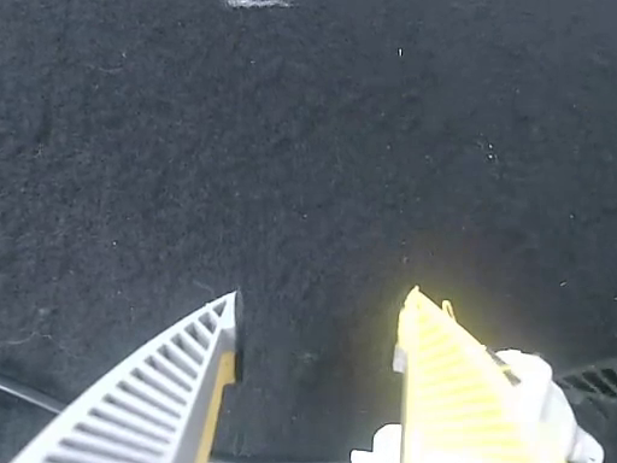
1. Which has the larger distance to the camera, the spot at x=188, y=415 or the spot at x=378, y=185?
The spot at x=378, y=185
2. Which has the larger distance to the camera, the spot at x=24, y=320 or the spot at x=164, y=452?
The spot at x=24, y=320
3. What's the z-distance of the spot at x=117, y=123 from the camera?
24.3 centimeters
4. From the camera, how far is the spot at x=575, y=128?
25.5 centimeters
